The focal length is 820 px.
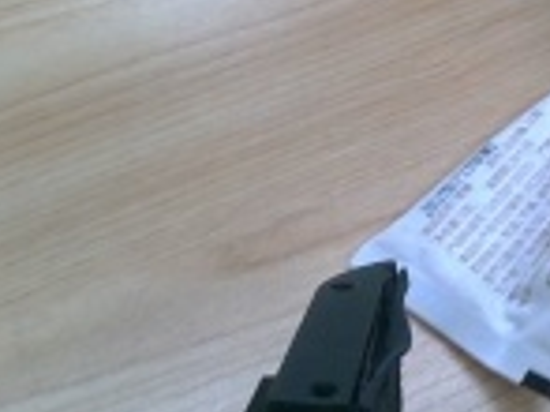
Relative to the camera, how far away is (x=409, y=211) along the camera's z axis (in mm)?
152

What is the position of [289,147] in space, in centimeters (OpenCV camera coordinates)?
(0.3, -1.1, 16.0)

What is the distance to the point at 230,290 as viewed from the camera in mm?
146

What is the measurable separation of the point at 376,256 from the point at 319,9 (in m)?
0.059

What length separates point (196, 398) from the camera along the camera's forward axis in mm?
137

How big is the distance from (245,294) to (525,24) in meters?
0.087

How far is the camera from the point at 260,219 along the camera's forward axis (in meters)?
0.153

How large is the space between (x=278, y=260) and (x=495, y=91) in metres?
0.058

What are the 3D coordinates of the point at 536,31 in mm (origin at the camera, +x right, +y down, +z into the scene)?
(57, -38, 174)

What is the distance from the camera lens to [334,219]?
0.152 meters

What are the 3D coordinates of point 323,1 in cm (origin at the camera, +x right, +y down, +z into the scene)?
(1.1, -4.3, 17.8)

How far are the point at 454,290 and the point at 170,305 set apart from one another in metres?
0.049

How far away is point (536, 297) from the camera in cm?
13.3

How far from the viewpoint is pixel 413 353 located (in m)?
0.139

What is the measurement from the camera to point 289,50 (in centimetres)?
17.2

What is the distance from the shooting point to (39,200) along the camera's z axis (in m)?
0.156
